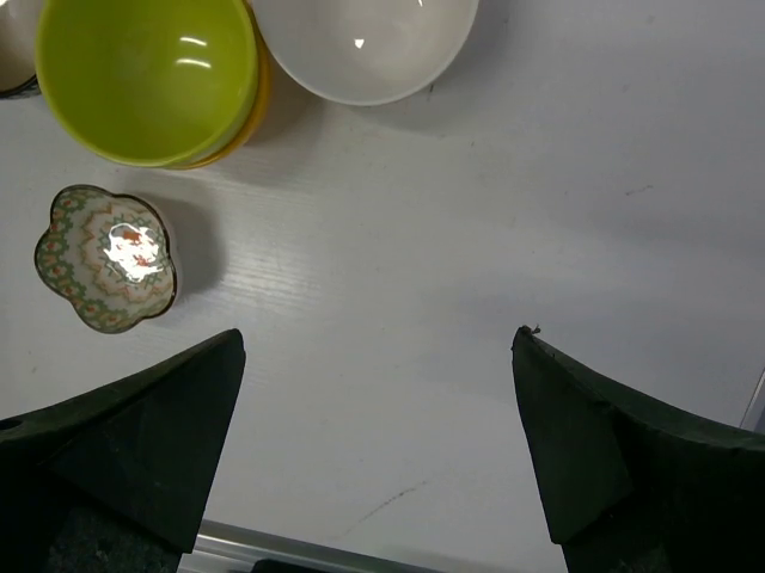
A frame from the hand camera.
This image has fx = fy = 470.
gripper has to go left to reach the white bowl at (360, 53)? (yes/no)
Yes
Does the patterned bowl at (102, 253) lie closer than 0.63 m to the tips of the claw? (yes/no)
Yes
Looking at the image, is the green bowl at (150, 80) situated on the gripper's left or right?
left
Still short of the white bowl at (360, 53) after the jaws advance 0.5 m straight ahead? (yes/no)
No
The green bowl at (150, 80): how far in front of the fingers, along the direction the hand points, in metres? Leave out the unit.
0.180
